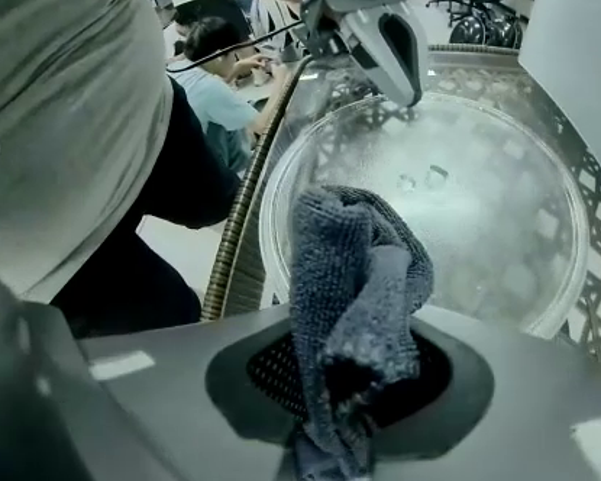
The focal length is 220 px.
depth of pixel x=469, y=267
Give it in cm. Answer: 12.3 cm from the camera.
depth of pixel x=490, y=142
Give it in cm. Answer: 14.2 cm from the camera.
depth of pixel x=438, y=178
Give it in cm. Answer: 15.2 cm from the camera.
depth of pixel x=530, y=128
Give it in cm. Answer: 13.1 cm from the camera.
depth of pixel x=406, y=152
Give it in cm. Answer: 17.2 cm from the camera.
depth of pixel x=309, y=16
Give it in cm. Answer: 14.6 cm from the camera.
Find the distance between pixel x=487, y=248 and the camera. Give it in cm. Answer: Roughly 12.1 cm from the viewpoint.
